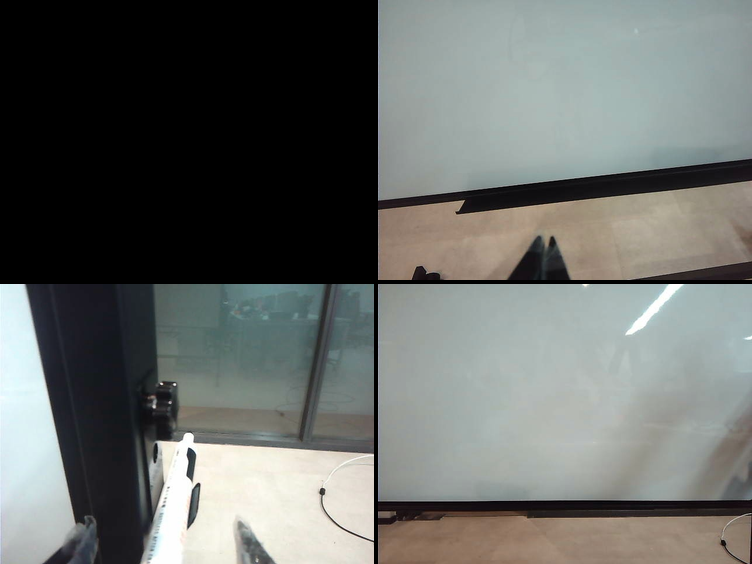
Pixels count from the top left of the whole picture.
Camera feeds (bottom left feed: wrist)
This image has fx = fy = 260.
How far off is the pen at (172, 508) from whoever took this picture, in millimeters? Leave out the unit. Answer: 116
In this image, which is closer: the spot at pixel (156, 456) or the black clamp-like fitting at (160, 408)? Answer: black clamp-like fitting at (160, 408)
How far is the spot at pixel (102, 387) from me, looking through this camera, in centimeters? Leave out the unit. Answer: 8.1
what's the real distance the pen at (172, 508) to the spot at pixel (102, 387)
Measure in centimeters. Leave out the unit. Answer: 6.2
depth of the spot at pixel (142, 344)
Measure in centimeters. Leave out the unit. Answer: 9.3
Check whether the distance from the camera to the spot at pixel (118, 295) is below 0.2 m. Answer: Yes
